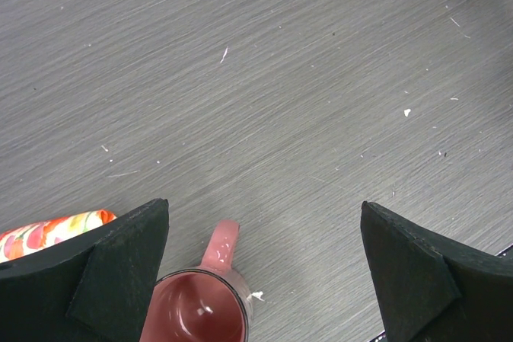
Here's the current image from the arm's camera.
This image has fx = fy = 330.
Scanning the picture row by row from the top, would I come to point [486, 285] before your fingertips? No.
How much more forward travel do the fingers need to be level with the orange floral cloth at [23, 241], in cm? Along the gripper's pointing direction, the orange floral cloth at [23, 241] lies ahead of the fingertips by 6.8 cm.
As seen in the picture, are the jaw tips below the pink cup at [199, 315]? No.
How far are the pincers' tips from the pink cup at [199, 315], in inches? The gap from the gripper tips to the pink cup at [199, 315] is around 9.6 in.
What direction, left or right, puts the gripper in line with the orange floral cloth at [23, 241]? To line up with the orange floral cloth at [23, 241], the gripper must shift left.
